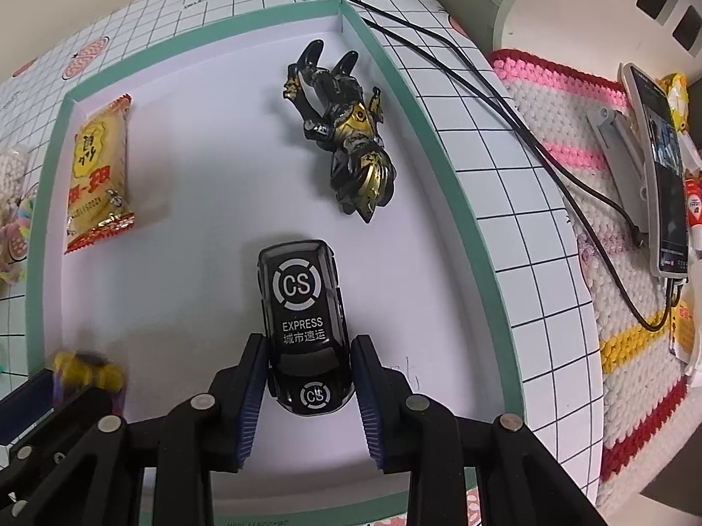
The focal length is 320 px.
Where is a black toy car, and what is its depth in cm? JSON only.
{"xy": [310, 376], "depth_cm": 11.0}
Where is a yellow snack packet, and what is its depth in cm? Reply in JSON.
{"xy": [99, 211], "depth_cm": 14.4}
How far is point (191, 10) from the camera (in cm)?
23.8
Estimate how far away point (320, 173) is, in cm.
16.0
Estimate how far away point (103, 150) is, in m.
0.148
